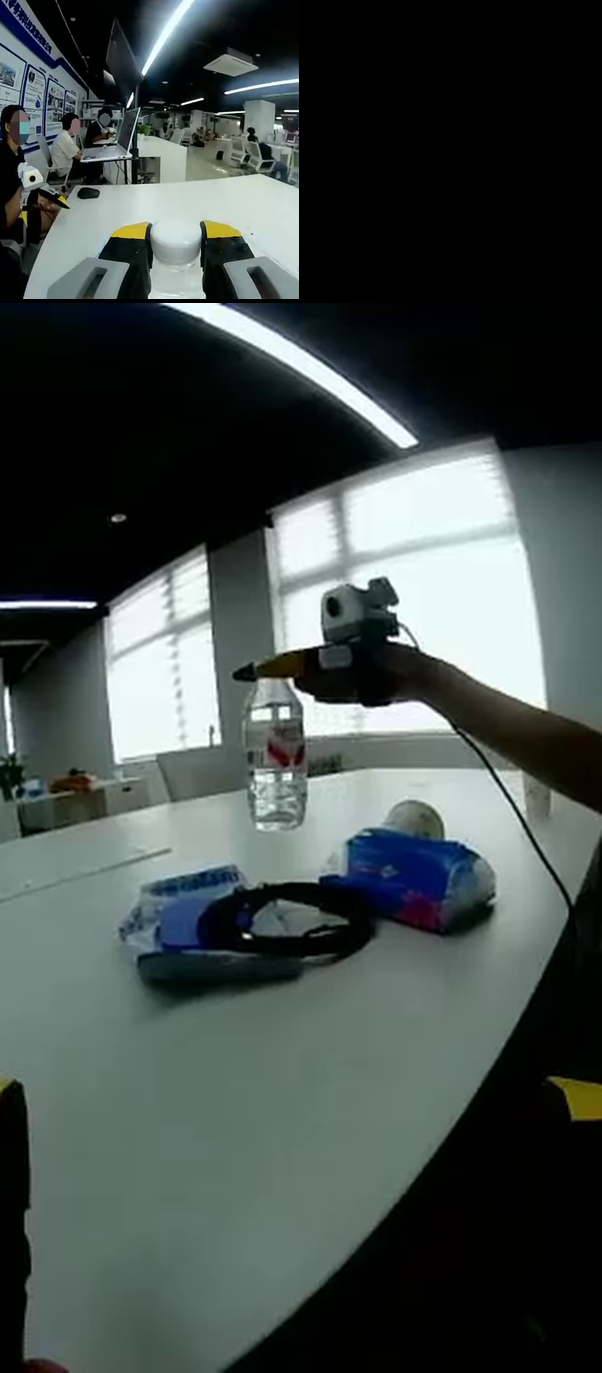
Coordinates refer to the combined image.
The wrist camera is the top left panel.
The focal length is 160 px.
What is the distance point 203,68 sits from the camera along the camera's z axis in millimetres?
3384

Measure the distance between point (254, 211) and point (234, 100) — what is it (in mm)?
5429

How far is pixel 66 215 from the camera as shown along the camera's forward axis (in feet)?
1.558

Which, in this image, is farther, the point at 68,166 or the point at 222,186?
the point at 68,166

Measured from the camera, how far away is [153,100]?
5.327 m

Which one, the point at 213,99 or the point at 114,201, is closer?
the point at 114,201

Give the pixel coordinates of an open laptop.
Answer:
(116, 148)

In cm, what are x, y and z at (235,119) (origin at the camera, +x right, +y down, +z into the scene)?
(294.6, -107.2, 492.4)

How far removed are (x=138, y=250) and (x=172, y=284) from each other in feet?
0.864

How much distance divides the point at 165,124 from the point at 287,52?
428.6 centimetres

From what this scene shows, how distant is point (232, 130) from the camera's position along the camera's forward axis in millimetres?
4945

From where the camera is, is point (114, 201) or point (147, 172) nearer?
point (114, 201)

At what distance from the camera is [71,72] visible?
3414 mm

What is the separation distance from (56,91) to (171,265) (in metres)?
3.498

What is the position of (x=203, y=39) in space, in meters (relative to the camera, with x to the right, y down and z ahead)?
(0.928, -2.127, 2.417)

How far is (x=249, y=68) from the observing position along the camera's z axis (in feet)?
9.016

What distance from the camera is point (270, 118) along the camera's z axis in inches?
156.84

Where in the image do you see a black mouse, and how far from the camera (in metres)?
(89, 193), 0.631 metres

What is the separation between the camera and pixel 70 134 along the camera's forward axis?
6.344 feet
